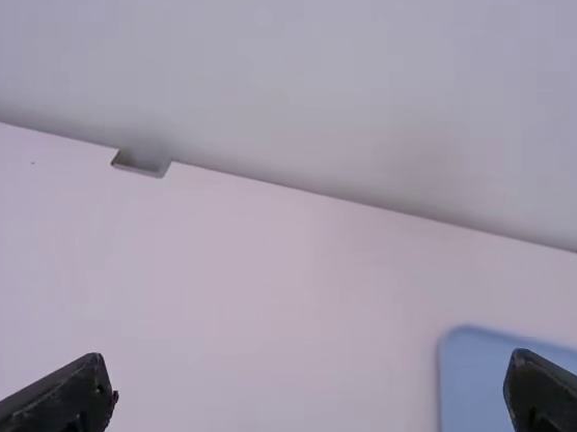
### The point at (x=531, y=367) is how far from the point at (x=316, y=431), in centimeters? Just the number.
28.8

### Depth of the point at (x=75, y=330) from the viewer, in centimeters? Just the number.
35.8

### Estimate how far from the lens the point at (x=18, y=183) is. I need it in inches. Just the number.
17.9

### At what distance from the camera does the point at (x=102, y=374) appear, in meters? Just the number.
0.094

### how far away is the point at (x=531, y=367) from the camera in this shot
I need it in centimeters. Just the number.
8.1

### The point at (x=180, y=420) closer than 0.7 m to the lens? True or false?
true

